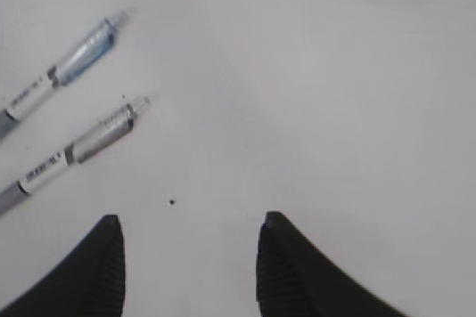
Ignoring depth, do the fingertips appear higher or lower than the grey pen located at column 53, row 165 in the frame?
lower

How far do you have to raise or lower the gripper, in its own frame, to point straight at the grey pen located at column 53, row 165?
2.2 inches down

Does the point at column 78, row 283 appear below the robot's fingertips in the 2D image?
yes

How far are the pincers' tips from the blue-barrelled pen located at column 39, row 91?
7.2 inches

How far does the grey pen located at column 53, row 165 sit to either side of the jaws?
3.2 inches left

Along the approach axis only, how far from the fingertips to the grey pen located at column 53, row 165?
5.5 inches

